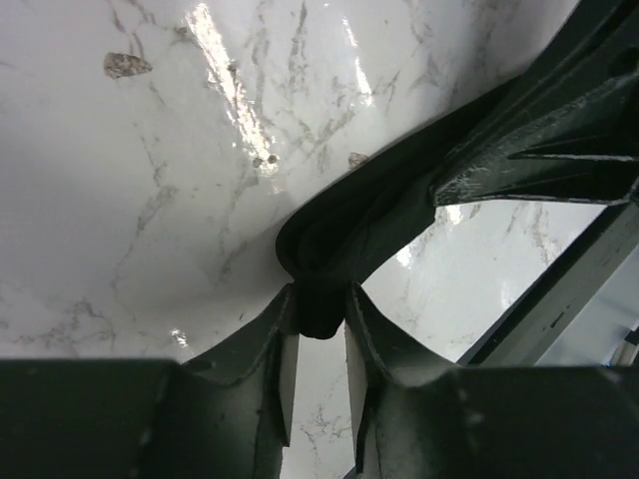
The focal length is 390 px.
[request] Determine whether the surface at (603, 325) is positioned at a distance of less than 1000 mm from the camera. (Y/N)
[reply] Y
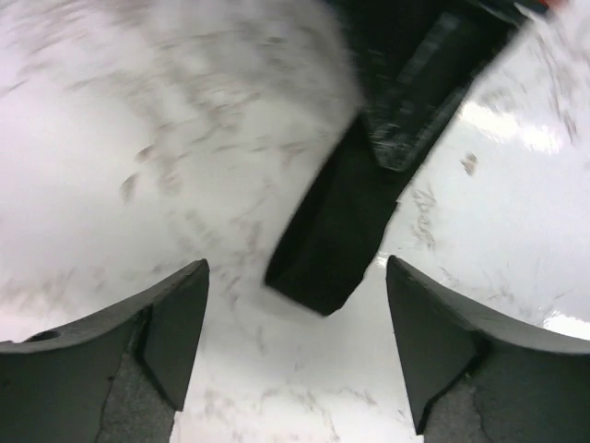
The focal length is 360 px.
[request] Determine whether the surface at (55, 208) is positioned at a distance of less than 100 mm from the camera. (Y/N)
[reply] N
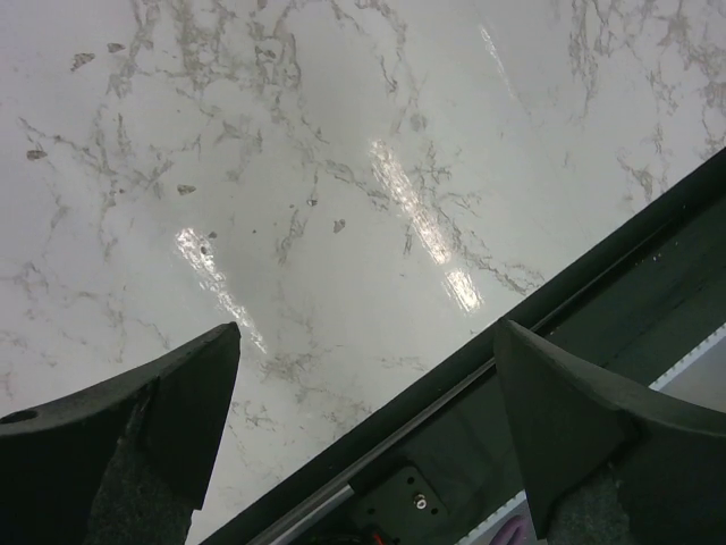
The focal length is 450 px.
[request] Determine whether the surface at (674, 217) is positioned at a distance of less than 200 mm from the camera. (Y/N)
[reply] N
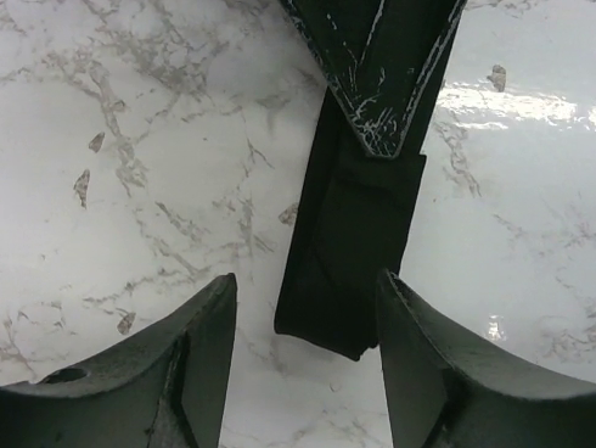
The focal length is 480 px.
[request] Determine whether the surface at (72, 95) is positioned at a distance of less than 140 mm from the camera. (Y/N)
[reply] N
